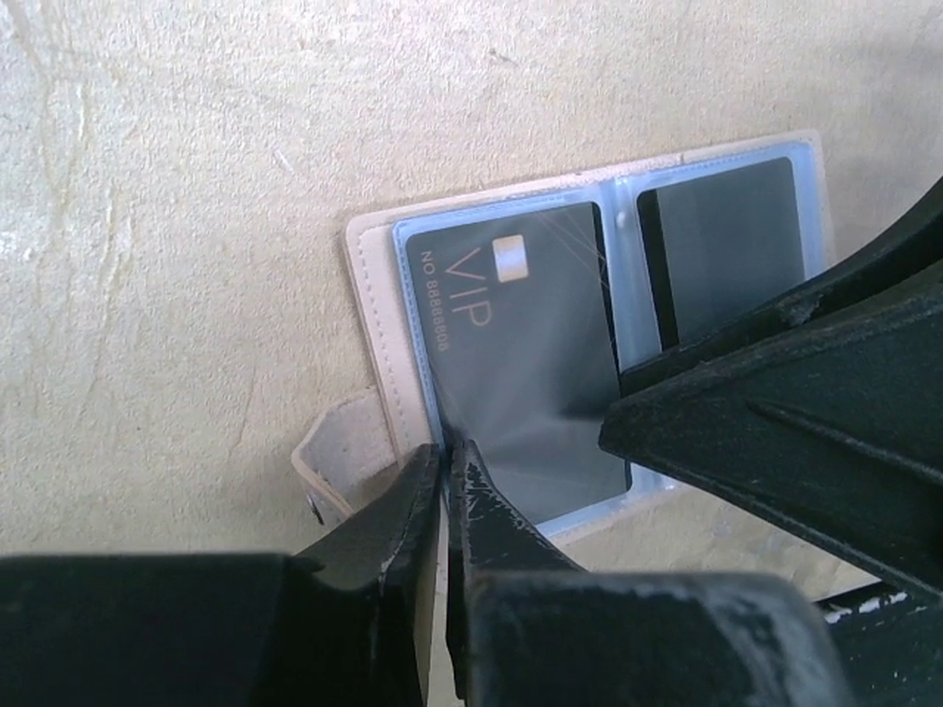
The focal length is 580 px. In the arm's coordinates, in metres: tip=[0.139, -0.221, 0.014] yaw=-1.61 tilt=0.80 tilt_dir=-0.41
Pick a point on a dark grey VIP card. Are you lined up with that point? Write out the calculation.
Dark grey VIP card: pixel (509, 287)
Spot straight below the gripper: (439, 448)
Error right in the picture ≈ 0.018 m
Error up in the picture ≈ 0.043 m
Picture right, in the arm's axes = (cos(yaw), sin(yaw)) = (cos(-1.61), sin(-1.61)) = (-0.039, -0.999)
Picture up, in the arm's axes = (-sin(yaw), cos(yaw)) = (0.999, -0.039)
Move = error right × picture right + error up × picture up = 0.018 × (-0.039, -0.999) + 0.043 × (0.999, -0.039) = (0.042, -0.020) m
Goal = tip + move = (0.139, -0.221) + (0.042, -0.020) = (0.181, -0.241) m
Length of the move = √(0.042² + (-0.020)²) = 0.047 m
Lined up (within 0.02 m)? 0.047 ≥ 0.02, so no
